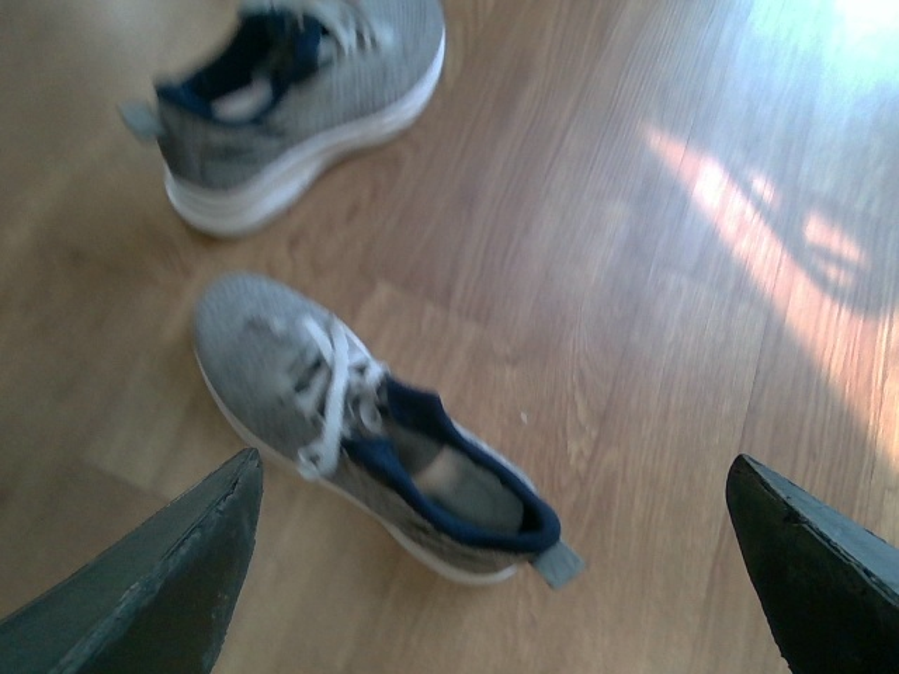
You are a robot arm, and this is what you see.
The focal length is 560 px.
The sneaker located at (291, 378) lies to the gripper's left.
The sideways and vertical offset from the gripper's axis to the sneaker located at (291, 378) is 97 millimeters to the left and 102 millimeters down.
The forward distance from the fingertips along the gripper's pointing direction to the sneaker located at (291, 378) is 183 millimeters.
